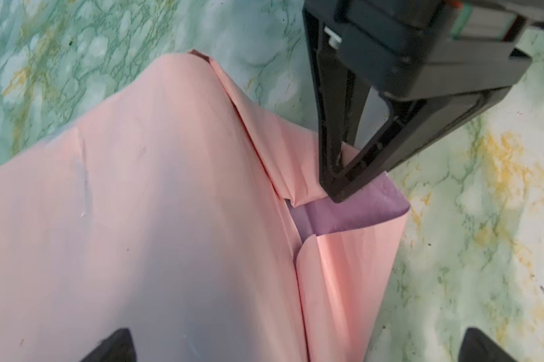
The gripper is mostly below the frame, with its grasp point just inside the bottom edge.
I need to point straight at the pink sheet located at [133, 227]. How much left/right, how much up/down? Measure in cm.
5.7 centimetres left and 1.3 centimetres up

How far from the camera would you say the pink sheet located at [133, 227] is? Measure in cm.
11.9 centimetres

